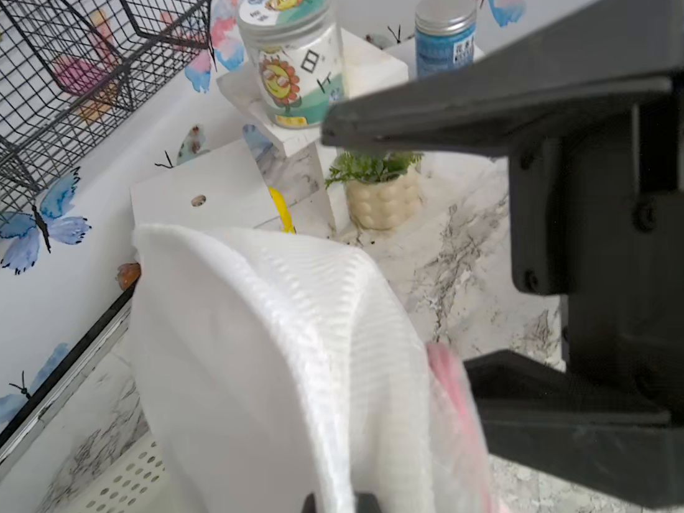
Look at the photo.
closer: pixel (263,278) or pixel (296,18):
pixel (263,278)
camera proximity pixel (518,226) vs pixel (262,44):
pixel (518,226)
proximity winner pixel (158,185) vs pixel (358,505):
pixel (358,505)
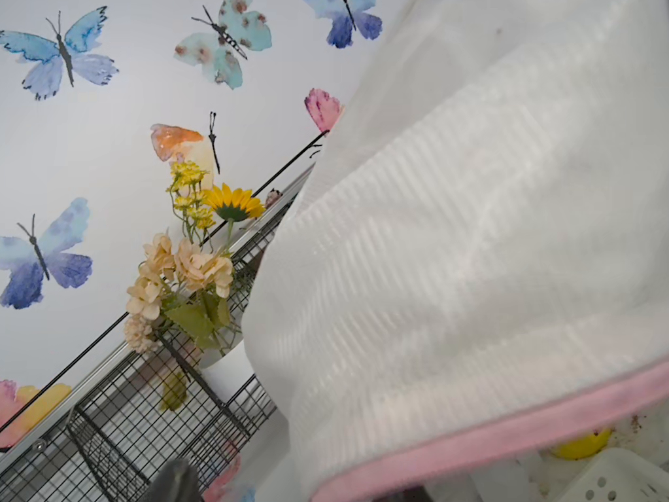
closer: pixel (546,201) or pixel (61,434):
pixel (546,201)
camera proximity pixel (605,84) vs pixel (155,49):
pixel (605,84)
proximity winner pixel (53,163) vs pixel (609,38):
pixel (609,38)
